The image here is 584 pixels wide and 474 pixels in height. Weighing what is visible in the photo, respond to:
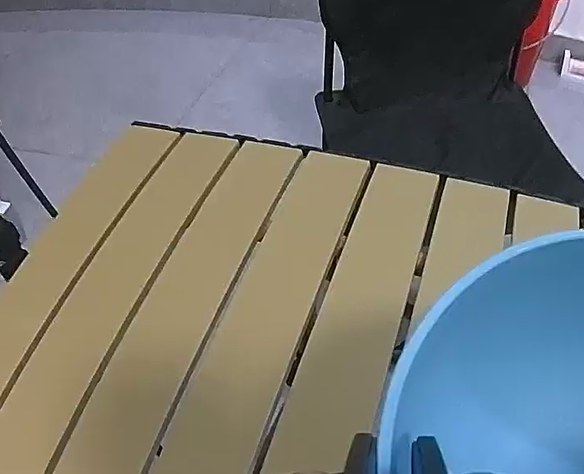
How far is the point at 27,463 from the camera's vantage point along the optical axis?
31.7cm

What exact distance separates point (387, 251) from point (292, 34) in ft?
4.618

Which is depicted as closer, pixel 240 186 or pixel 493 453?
pixel 493 453

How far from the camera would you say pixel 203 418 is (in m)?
0.334

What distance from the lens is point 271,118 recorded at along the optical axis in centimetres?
140.6

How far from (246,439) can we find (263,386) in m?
0.036

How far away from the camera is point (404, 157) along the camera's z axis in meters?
0.873

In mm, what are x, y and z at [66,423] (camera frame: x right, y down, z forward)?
(-137, 105, 335)

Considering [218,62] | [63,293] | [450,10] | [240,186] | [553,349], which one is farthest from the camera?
[218,62]

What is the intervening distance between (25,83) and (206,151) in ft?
4.549

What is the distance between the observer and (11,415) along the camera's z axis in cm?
34.1

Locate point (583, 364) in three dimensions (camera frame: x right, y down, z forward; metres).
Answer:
(0.097, 0.042, 0.186)

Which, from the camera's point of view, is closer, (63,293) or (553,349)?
(553,349)

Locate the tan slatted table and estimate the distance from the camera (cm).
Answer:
(201, 276), 41.1 cm

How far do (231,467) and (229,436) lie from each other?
19mm

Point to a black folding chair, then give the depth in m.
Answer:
(432, 30), 0.843 m

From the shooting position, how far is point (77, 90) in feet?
5.153

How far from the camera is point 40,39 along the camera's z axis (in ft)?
6.013

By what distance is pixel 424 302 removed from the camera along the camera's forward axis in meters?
0.384
